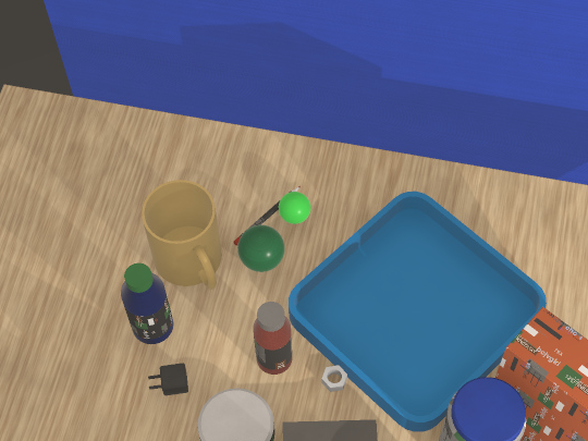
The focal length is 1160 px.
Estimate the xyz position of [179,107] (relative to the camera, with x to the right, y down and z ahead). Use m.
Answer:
(-0.182, -0.180, 1.838)

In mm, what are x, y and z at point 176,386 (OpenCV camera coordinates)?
(-133, 188, 1307)

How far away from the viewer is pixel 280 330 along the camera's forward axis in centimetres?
125.5

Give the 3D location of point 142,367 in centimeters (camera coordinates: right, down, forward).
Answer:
(-17.8, 17.2, 134.6)

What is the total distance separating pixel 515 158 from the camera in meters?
1.758

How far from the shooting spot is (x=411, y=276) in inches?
54.98

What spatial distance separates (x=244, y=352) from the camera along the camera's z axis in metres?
1.354

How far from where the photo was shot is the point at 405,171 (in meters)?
1.474

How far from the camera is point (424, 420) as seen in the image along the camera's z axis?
1.276 meters

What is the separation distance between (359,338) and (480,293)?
15.5cm

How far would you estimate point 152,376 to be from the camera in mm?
1322

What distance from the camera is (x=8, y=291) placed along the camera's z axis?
1398 mm

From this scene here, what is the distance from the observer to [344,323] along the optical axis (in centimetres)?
136.7
